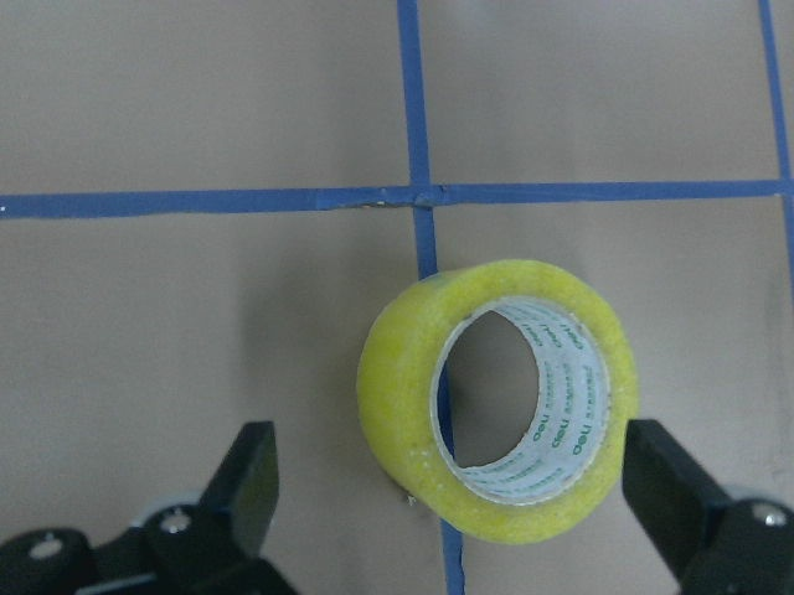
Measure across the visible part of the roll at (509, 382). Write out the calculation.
True size ≈ 10.9 cm
Edge pixels: (420, 499), (585, 285)
Apparent size = √((585 − 420)² + (499 − 285)²) = 270 px
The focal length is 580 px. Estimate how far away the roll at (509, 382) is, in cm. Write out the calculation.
Depth = focal length × true size / apparent size = 580 × 10.9 / 270 = 23.4 cm
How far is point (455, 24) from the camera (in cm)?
28.3
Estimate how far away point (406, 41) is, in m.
0.273
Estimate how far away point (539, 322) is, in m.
0.260
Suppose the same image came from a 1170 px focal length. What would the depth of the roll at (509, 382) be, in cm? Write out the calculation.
Depth = focal length × true size / apparent size = 1170 × 10.9 / 270 = 47.2 cm
